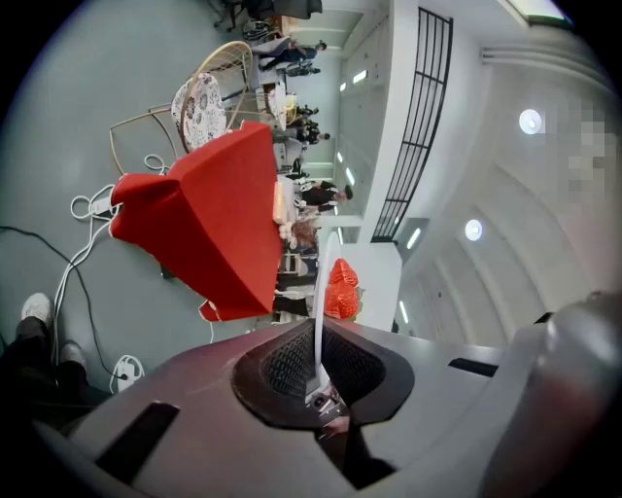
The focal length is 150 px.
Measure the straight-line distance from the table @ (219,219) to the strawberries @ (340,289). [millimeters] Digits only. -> 327
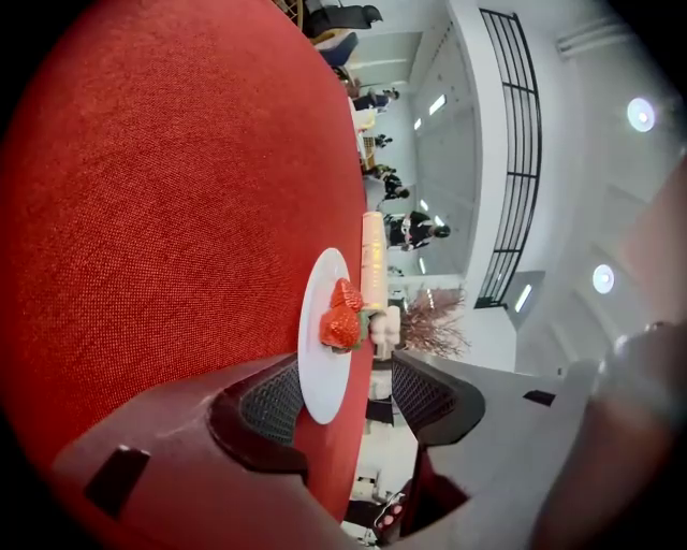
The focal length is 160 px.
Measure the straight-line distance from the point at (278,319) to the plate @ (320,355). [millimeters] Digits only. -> 58
